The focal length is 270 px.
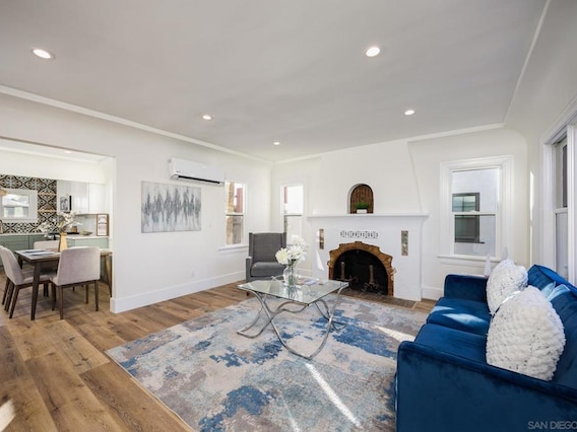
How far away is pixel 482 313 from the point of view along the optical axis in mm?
2368

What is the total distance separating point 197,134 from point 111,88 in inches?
60.2

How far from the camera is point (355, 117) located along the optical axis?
3.38m

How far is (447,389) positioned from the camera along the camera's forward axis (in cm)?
127

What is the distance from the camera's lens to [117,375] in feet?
7.01

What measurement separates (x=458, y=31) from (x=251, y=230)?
4.56m

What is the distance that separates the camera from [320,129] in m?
3.84

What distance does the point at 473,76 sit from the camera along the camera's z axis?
2.44 metres

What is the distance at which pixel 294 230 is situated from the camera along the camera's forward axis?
228 inches

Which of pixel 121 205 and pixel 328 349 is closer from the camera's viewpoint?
pixel 328 349

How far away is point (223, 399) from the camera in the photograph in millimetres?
1885

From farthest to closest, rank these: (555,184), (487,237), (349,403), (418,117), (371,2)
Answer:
(487,237), (418,117), (555,184), (349,403), (371,2)

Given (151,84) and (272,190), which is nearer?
(151,84)

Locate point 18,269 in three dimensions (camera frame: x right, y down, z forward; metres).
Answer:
(-3.36, 0.66, 3.19)

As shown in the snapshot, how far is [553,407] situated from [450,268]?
3415mm

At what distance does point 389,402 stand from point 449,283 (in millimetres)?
1498

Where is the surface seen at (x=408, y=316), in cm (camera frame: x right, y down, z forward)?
(154, 130, 348)

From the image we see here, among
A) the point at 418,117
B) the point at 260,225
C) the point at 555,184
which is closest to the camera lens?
the point at 555,184

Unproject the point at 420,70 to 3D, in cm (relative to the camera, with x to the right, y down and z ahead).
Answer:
(112, -125, 232)

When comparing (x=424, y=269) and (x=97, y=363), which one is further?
(x=424, y=269)

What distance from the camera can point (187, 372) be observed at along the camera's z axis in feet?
7.18

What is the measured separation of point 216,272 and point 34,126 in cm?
330

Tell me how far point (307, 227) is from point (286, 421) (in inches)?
159
